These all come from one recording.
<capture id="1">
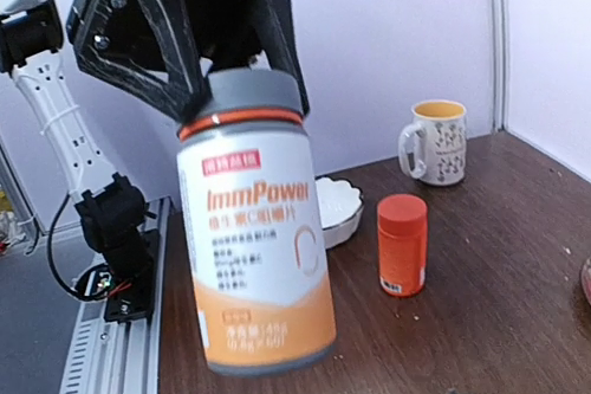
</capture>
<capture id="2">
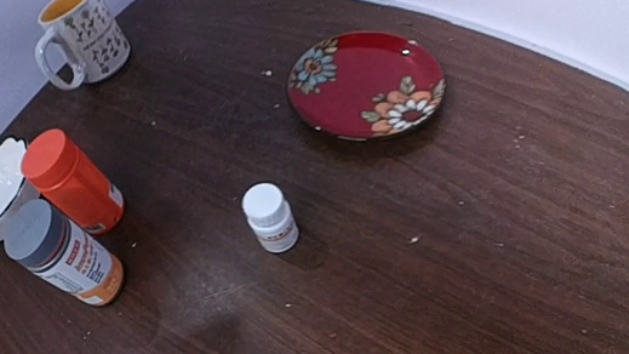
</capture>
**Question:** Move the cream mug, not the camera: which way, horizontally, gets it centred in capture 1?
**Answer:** left

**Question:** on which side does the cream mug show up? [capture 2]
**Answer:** left

